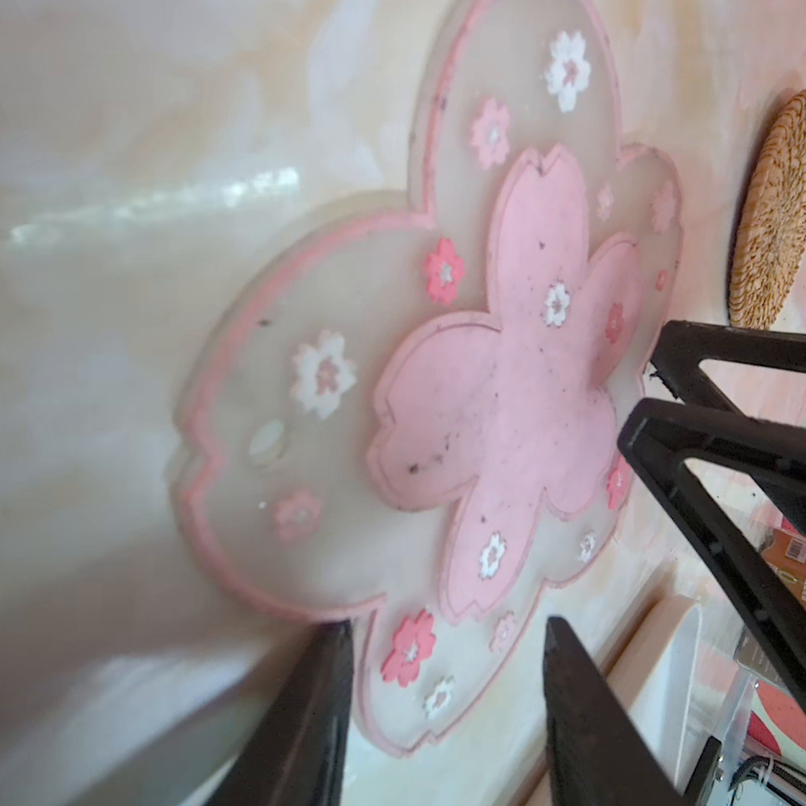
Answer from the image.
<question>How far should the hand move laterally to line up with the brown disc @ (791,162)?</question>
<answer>right by 147 mm</answer>
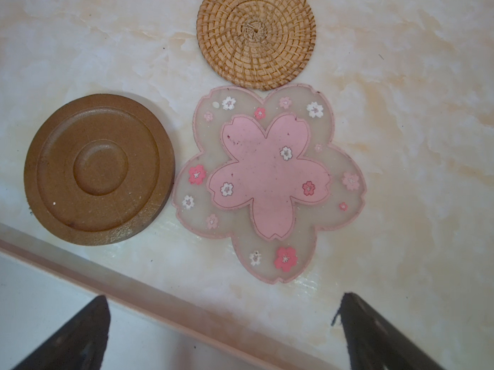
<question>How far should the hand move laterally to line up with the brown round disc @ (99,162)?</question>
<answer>left by 98 mm</answer>
